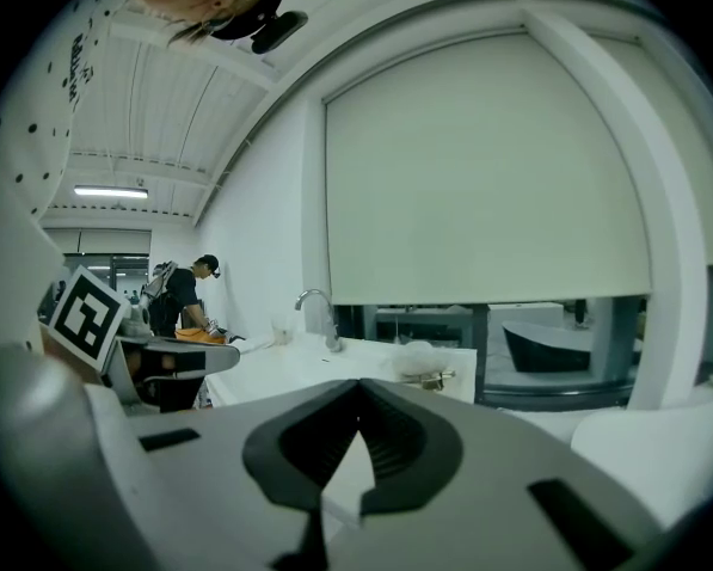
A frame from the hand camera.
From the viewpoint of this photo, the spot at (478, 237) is 0.592 m away.
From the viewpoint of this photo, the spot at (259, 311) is 1.227 m away.
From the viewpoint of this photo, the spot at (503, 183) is 0.516 m away.
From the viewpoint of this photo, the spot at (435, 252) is 0.695 m away.
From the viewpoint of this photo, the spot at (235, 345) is 0.740 m away.
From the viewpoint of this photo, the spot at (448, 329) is 1.163 m away.
